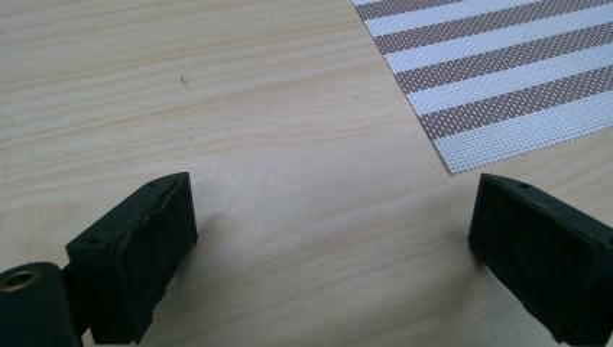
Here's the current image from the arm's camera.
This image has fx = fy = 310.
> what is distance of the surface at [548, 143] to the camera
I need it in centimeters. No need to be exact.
11
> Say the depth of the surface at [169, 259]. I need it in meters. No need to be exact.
0.08
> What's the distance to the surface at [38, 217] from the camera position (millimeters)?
102
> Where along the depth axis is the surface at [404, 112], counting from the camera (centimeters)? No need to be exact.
12
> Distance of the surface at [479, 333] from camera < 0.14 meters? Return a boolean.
true
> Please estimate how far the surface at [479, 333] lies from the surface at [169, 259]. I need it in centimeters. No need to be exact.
9
